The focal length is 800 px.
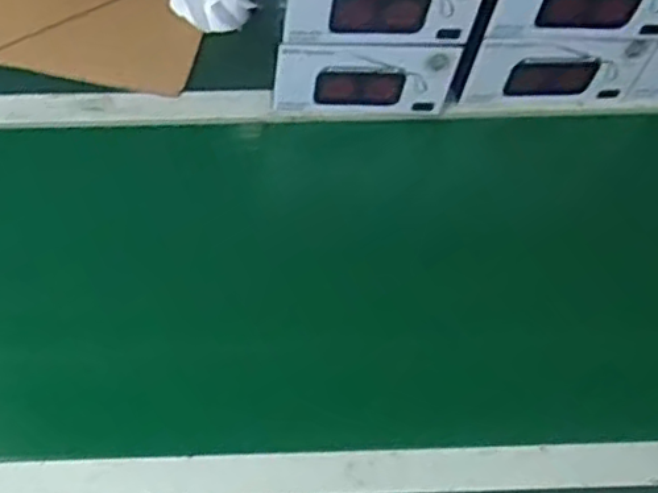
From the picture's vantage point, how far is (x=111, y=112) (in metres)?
0.879

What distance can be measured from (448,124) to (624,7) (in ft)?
0.711

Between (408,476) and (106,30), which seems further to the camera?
(106,30)

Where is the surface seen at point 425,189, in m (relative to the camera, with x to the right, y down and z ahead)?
(0.118, -0.073, 1.067)

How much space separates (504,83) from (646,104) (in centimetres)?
19.6

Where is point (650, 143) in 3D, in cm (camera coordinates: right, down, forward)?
(39.7, -12.9, 110.0)

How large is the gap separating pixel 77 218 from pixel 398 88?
0.377 m

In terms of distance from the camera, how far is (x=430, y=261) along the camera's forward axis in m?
1.129

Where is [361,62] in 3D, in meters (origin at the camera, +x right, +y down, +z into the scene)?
(0.031, -0.194, 0.872)

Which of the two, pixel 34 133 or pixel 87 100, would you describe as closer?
pixel 34 133

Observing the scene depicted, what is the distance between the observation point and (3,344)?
0.777m

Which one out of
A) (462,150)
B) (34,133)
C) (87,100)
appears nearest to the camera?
(34,133)

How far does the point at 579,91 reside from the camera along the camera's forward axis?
97.2 centimetres

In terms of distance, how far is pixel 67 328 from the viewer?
0.802m

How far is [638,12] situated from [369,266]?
1.504 feet

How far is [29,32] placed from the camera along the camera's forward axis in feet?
3.006

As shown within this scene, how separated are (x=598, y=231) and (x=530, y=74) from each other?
35.2cm

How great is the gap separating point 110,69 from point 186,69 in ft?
0.299

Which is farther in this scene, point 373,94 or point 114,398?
point 373,94

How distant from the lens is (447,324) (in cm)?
120.2

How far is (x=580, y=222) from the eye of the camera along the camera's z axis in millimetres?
1179

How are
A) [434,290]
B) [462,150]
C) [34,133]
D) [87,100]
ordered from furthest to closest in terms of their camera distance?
1. [434,290]
2. [462,150]
3. [87,100]
4. [34,133]

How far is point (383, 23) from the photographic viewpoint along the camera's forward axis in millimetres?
832
